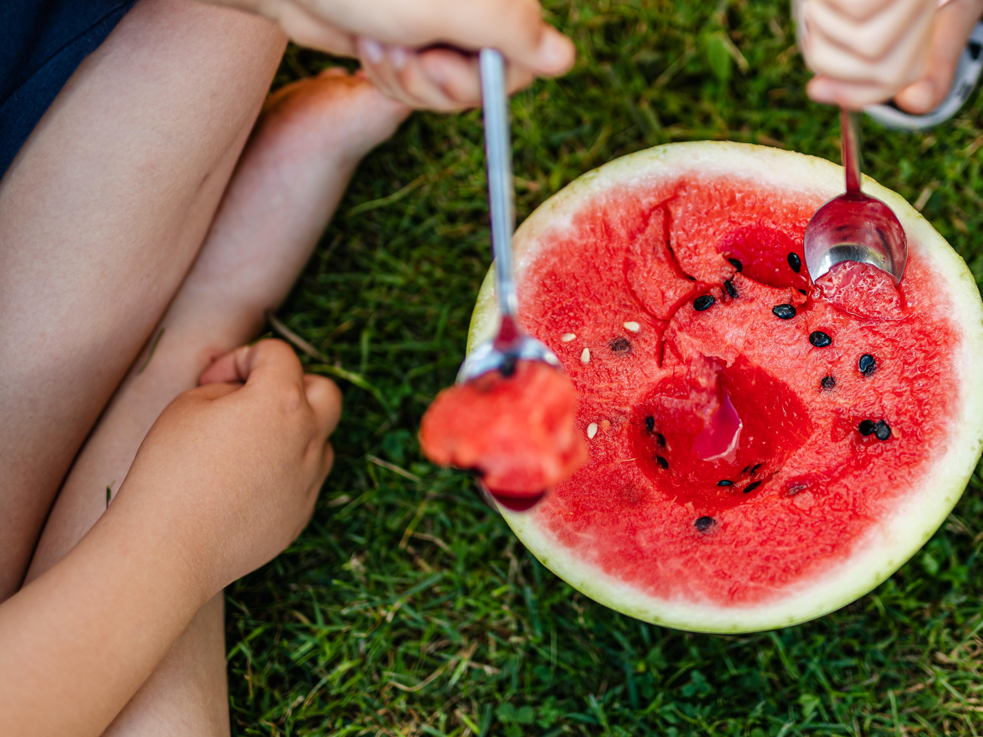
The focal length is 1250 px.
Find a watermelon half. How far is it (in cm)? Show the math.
Location: (743, 391)
Endpoints: (610, 164), (863, 592)
Size in pixels = √((863 − 610)² + (592 − 164)²) = 497 px
Actual size ≈ 20.7 cm
Distance = focal length × actual size ÷ size in pixels = 1250 × 20.7 ÷ 497 = 52.1 cm
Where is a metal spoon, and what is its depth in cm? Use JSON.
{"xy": [497, 178], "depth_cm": 40.7}
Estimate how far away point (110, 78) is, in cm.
50.3
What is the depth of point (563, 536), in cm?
51.1
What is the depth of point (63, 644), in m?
0.476
